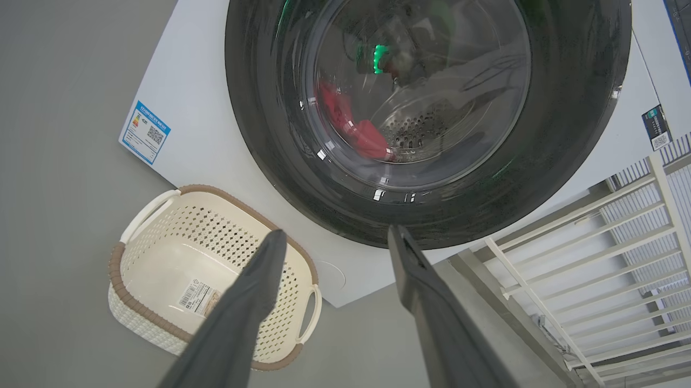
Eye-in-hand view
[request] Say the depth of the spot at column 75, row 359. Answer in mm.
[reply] roughly 292 mm
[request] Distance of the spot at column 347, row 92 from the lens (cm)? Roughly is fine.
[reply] roughly 41 cm
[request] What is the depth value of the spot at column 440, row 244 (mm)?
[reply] roughly 404 mm
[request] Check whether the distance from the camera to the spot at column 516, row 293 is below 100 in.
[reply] yes
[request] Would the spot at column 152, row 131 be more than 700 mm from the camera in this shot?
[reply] no
